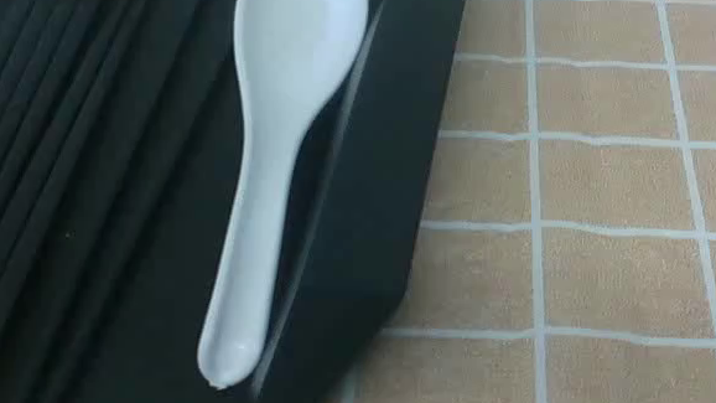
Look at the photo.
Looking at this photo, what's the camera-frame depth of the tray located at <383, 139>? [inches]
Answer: 11.9 in.
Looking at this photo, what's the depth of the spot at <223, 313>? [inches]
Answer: 11.7 in.
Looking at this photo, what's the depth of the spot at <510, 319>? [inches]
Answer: 12.1 in.
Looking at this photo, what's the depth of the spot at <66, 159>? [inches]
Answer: 13.5 in.
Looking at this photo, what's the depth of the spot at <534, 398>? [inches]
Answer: 11.3 in.
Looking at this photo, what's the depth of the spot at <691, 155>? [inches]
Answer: 13.8 in.
